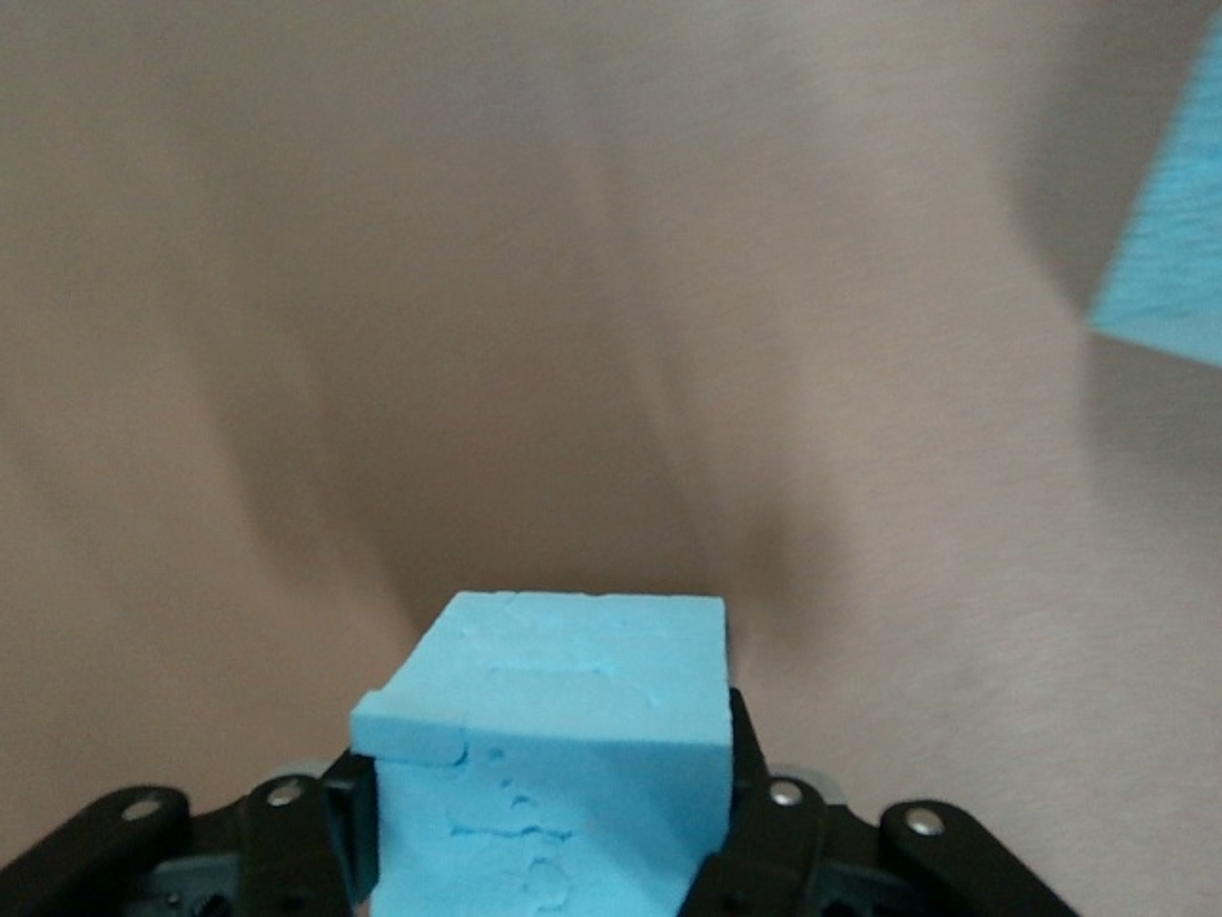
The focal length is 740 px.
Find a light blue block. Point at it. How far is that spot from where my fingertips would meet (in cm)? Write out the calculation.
Where the fingertips would meet: at (570, 746), depth ≈ 16.4 cm
Light blue block: at (548, 734), depth ≈ 11.2 cm
Forward = object depth - fingertip depth = 11.2 - 16.4 = -5.2 cm
Right of the fingertips ≈ 0.0 cm
Down from the fingertips ≈ -2.2 cm
Distance = √(forward² + right² + down²) = √((-5.2)² + 0.0² + (-2.2)²) = 5.6 cm
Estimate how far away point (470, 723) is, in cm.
11.4
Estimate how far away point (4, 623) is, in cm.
21.9
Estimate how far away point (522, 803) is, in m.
0.114
